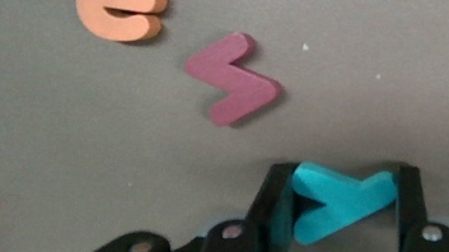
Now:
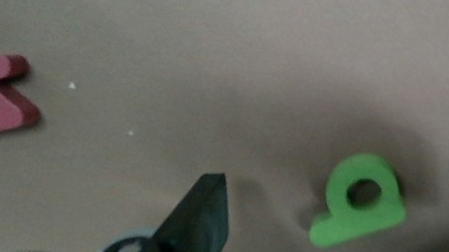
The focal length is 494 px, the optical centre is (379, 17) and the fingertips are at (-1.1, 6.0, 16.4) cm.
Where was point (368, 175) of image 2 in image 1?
out of view
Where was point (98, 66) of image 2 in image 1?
[322, 23]
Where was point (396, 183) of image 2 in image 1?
out of view
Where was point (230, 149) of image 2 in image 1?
out of view
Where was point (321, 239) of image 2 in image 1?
out of view
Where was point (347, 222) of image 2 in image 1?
out of view
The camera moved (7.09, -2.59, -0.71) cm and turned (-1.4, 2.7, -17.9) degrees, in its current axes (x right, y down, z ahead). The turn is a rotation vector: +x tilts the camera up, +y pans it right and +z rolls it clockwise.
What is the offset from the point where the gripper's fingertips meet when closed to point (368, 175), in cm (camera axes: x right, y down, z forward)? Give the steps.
Same point in image 1: out of view, so can't triangulate
Estimated depth ≈ 16.1 cm
Right of the camera = (x - centre x) * depth / focal length = (368 - 379) * 16.1 / 494 = -0.4 cm
Down from the camera = (y - centre y) * depth / focal length = (175 - 17) * 16.1 / 494 = 5.1 cm
From the fingertips = (right, down, depth) - fingertips = (-0.4, 5.1, 16.1) - (-1.1, 6.0, 16.4) = (0.7, -0.9, -0.3) cm
Would the fingertips close on that exact spot? yes
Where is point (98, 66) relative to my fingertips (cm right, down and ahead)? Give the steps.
Same point in image 1: (322, 23)
Lens distortion: small
Without the rotation = (322, 23) rotated by (1.4, -2.7, 17.9) degrees = (301, -10)
Shift in x = 301 - 98 = 203 px
Pixels from centre = 301 - 379 = -78 px
Depth = (focal length * move right - pixels from centre * move ahead) / shift = (494 * 7.09 - (-78) * (-0.71)) / 203 = (3502.46 - 55.38) / 203 = 3447.08 / 203 = 17.0 cm
Right of the camera = (x - centre x) * depth / focal length = (98 - 379) * 17.0 / 494 = -9.7 cm
Down from the camera = (y - centre y) * depth / focal length = (66 - 17) * 17.0 / 494 = 1.7 cm
From the fingertips = (right, down, depth) - fingertips = (-9.7, 1.7, 17.0) - (-1.1, 6.0, 16.4) = (-8.6, -4.3, 0.6) cm
Would the fingertips close on that exact spot? no
